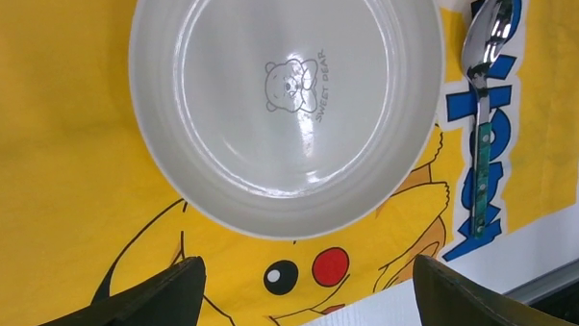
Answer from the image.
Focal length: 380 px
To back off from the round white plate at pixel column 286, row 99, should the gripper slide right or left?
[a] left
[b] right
[b] right
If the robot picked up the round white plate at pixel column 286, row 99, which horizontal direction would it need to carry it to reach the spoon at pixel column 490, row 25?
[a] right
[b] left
[a] right
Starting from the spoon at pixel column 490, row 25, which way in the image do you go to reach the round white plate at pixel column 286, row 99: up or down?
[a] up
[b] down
[b] down
